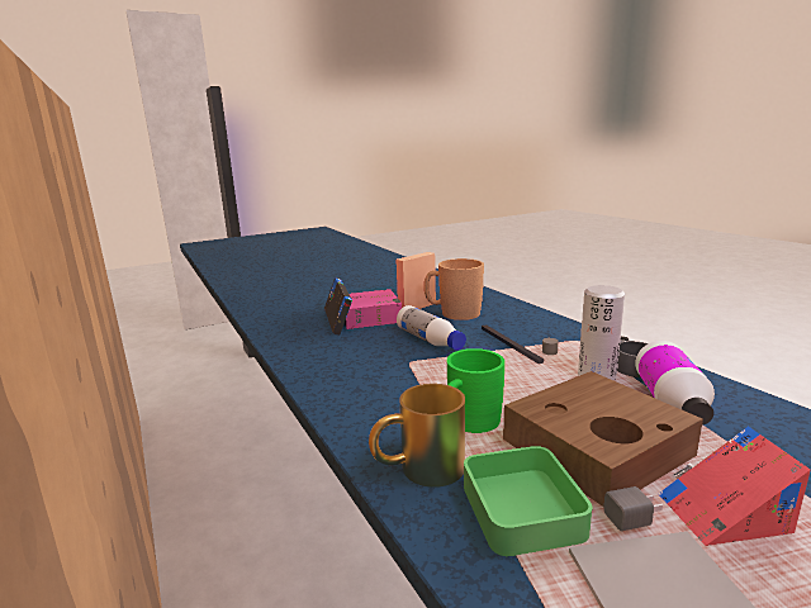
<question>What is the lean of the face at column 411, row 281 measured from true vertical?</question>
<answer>0°</answer>
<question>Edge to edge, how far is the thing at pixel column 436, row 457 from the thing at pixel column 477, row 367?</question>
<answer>0.01 m</answer>
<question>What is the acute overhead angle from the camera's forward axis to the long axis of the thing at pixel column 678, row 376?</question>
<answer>9°</answer>
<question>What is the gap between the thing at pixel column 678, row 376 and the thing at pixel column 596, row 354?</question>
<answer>0.02 m</answer>
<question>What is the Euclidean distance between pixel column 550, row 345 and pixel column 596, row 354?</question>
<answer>0.11 m</answer>
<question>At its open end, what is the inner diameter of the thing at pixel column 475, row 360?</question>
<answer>0.06 m</answer>
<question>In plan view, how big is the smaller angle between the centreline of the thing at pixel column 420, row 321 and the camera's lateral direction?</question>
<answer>55°</answer>
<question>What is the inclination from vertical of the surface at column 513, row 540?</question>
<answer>0°</answer>
